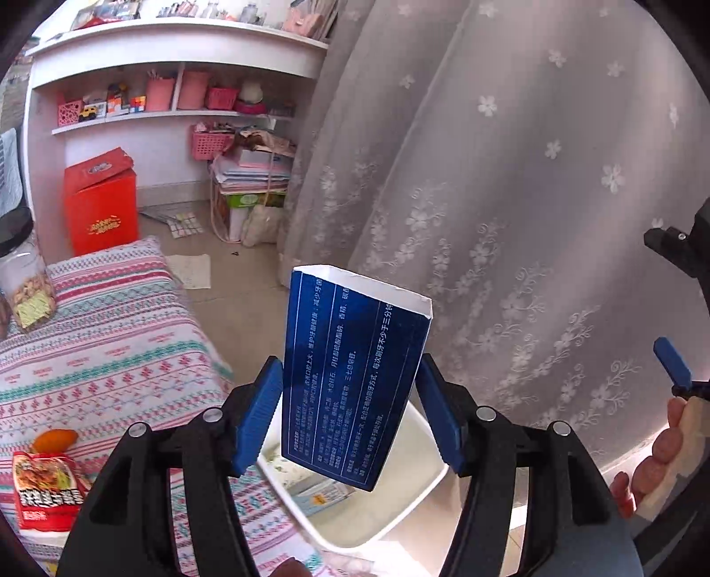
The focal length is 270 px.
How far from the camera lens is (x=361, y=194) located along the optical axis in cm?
64.1

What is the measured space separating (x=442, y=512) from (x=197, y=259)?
1.03 meters

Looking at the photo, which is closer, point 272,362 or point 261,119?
point 272,362

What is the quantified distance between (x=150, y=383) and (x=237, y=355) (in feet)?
1.24

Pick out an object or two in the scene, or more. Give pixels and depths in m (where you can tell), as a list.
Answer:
- red box (100, 204)
- red snack packet (45, 493)
- bed (97, 320)
- dark blue carton (355, 377): 0.099 m

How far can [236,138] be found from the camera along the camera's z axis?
75.5 cm

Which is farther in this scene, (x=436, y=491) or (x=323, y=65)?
(x=323, y=65)

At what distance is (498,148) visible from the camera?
358mm

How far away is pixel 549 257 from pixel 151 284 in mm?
599

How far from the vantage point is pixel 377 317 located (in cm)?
9.3

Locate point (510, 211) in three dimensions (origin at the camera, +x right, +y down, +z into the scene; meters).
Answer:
(0.280, -0.142, 0.399)

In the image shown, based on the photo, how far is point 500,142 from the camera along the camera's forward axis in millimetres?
352

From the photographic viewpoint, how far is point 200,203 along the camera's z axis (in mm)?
1064

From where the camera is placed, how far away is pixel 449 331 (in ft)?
1.64

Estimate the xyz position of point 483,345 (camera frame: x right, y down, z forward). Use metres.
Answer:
(0.217, 0.083, 0.398)

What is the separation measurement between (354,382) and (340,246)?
0.65 metres

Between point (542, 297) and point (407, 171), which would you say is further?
point (407, 171)

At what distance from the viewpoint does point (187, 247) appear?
84.3cm
